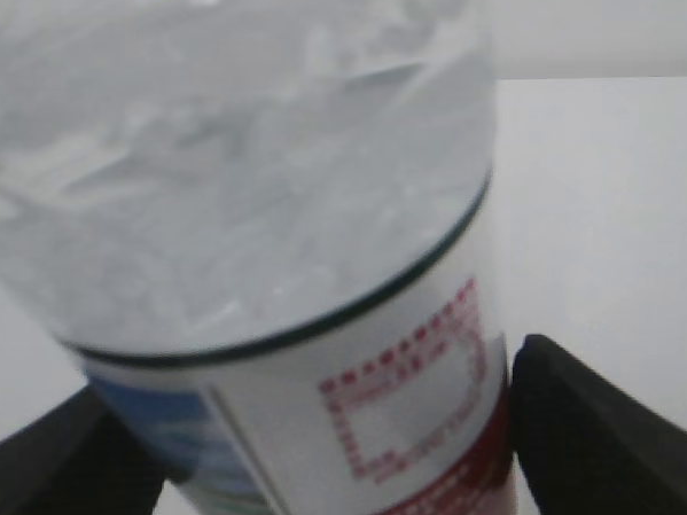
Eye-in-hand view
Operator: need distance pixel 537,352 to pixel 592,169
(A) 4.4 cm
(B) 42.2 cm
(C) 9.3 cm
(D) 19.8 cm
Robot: D
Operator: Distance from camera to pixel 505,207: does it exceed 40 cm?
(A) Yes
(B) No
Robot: B
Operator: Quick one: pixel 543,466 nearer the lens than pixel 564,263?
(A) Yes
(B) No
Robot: A
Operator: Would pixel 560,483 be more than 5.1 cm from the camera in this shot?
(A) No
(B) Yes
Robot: B
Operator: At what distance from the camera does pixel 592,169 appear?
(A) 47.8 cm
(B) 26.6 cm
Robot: B
